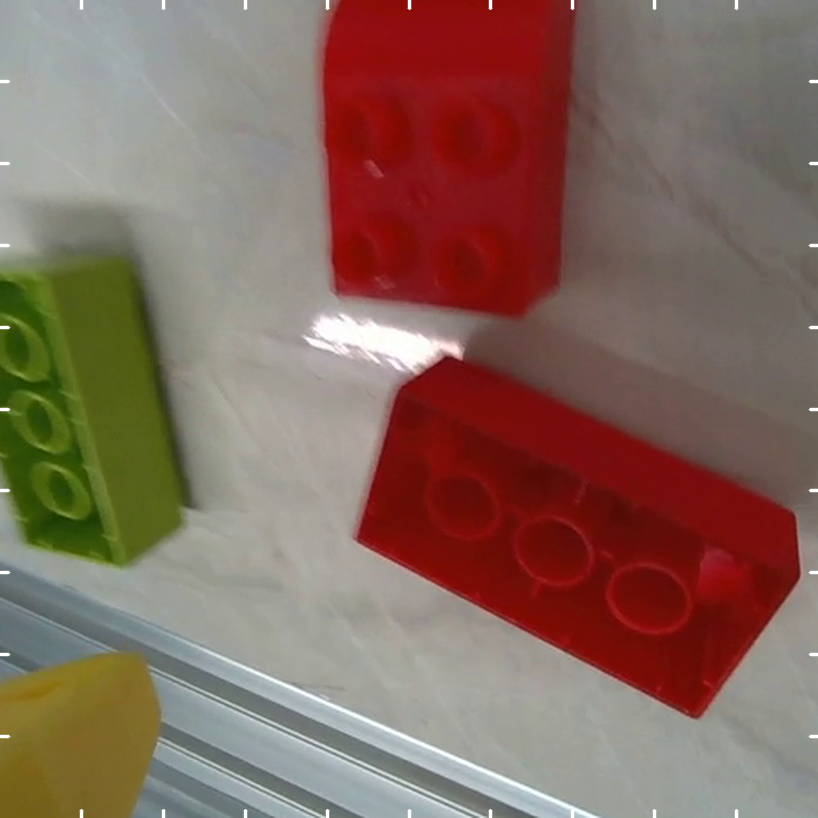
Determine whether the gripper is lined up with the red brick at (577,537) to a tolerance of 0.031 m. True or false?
true
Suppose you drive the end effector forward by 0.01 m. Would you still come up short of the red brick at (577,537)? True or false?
true
